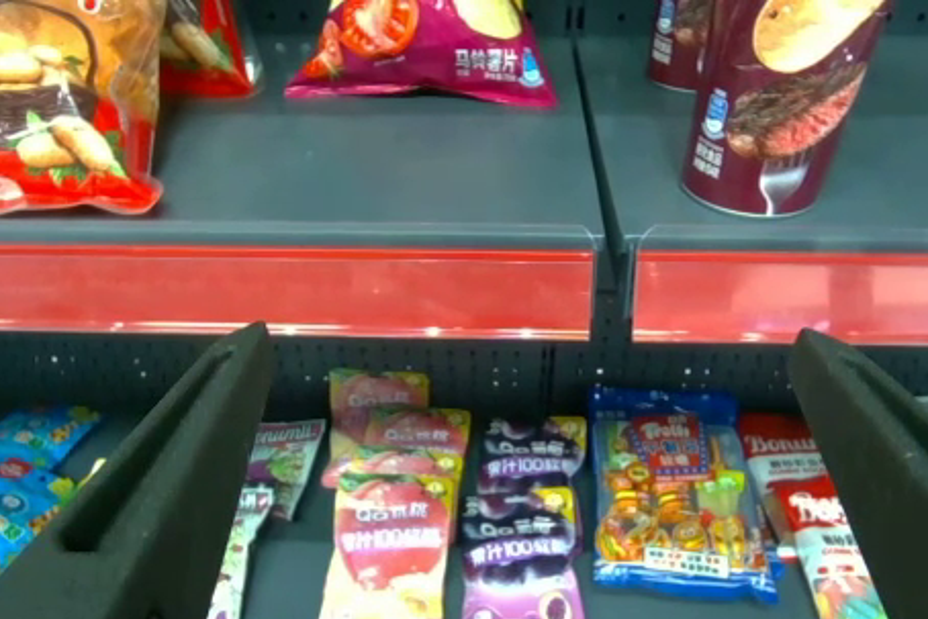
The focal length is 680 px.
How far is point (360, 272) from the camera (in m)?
0.30
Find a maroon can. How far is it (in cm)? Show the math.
Pixel: (787, 52)
Endpoints: (701, 84), (847, 114)
Apparent span = √((847 - 701)² + (114 - 84)²) = 149 px
True span ≈ 6.3 cm
Distance = focal length · true span / apparent span = 680 · 6.3 / 149 = 28.8 cm
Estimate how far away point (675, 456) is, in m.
0.67
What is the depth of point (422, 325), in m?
0.31
